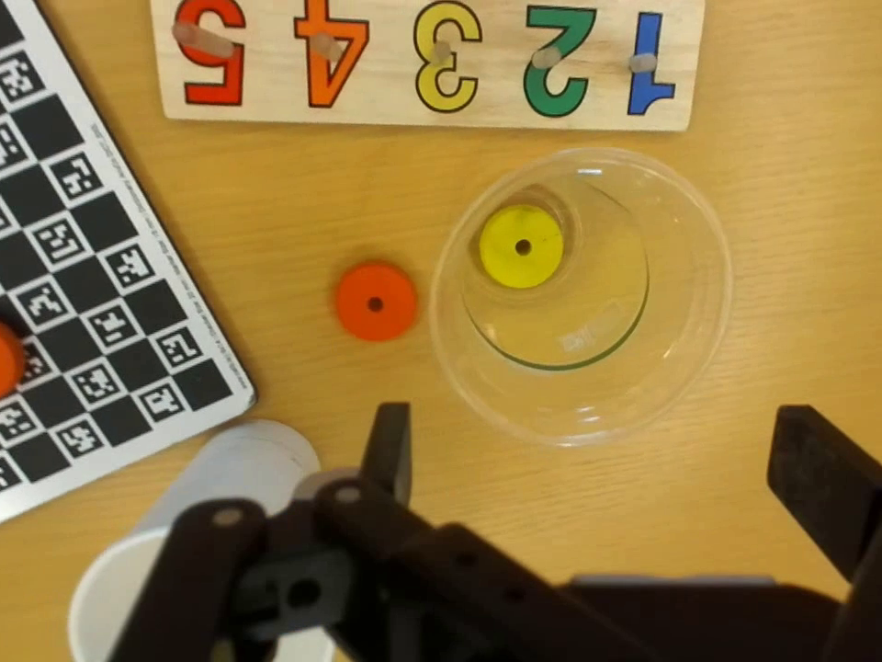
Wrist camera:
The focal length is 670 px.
Question: Wider than 9cm? I mean the yellow disc.
1: Yes
2: No
Answer: 2

Question: Compute the depth of the yellow disc in camera coordinates.
1: 30.1cm
2: 47.4cm
Answer: 1

